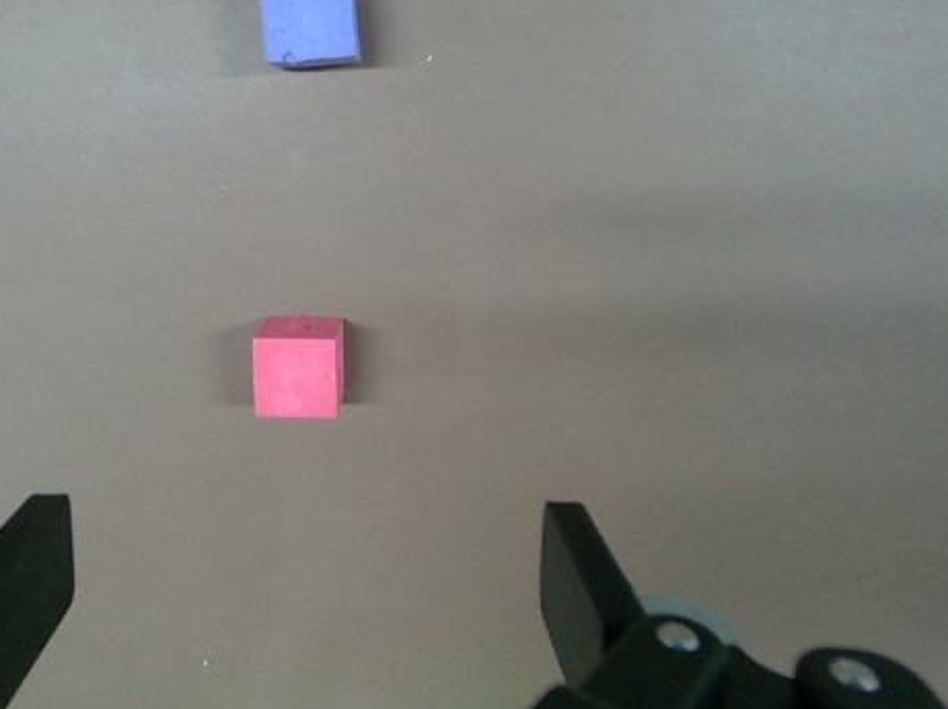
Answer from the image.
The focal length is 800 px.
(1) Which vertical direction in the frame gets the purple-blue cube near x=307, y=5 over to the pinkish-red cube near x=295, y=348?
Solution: down
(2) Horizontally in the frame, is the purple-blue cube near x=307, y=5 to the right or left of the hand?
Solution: left
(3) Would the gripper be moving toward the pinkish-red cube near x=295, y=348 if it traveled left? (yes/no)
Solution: yes
